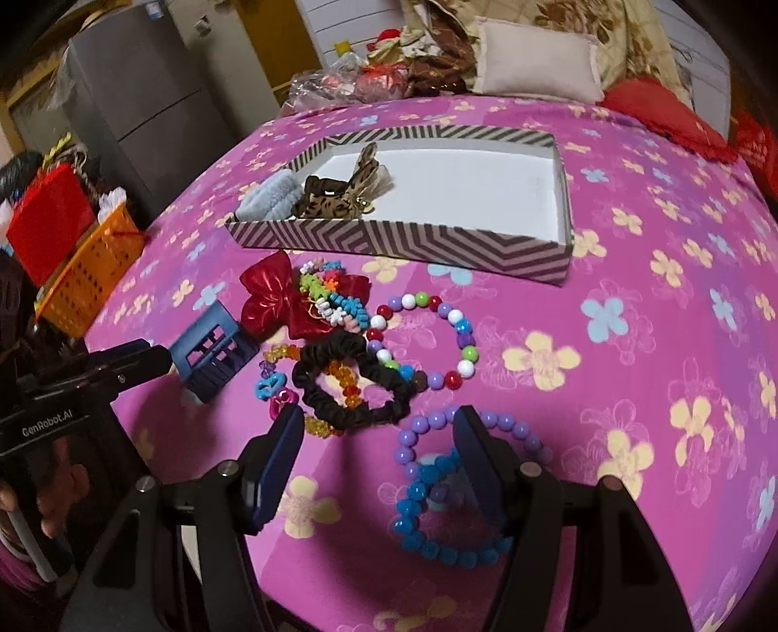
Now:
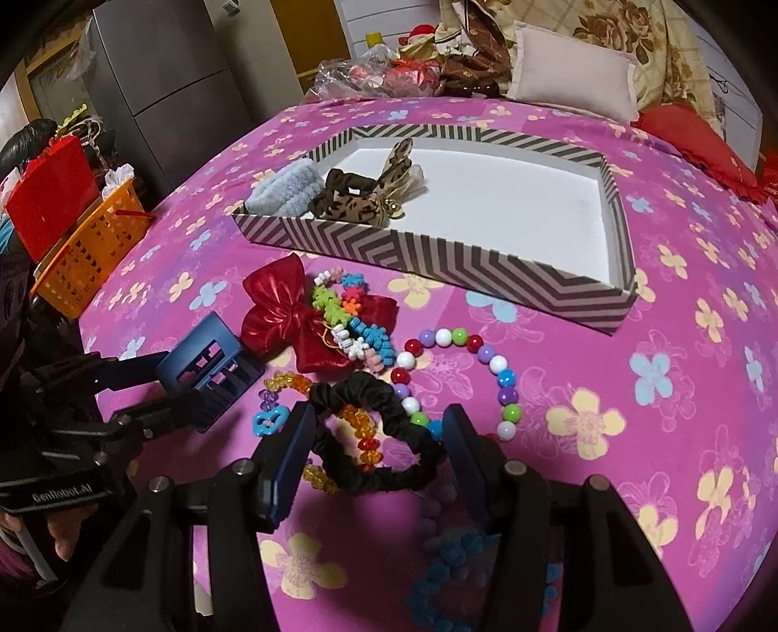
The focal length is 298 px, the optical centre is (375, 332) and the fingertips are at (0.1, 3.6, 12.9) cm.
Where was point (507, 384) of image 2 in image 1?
[464, 331]
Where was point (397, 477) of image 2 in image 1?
[375, 411]
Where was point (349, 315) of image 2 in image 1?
[329, 291]
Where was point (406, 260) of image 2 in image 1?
[375, 244]
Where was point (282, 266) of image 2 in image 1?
[272, 261]
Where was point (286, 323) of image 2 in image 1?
[278, 305]
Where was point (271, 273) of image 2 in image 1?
[263, 268]
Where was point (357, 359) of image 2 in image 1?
[338, 325]
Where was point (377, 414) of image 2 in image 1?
[354, 362]
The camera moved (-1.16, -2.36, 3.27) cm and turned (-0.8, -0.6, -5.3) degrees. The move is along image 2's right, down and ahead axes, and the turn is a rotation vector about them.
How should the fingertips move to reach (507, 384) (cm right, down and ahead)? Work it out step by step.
In image 1: (464, 331)
Lens distortion: too large to triangulate
Estimated depth ≈ 13.4 cm
Right of the camera ≈ 6.5 cm
Down from the camera ≈ 2.5 cm
Offset = (right, down, depth) − fingertips = (6.5, 2.5, 13.4) − (0.1, 3.6, 12.9) = (6.4, -1.1, 0.5) cm
Between the fingers? no
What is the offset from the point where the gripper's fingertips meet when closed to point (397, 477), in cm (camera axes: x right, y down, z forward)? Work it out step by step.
In image 1: (375, 411)
Lens distortion: too large to triangulate
Estimated depth ≈ 11.6 cm
Right of the camera ≈ 1.0 cm
Down from the camera ≈ 6.1 cm
Offset = (right, down, depth) − fingertips = (1.0, 6.1, 11.6) − (0.1, 3.6, 12.9) = (0.9, 2.5, -1.3) cm
Between the fingers? no
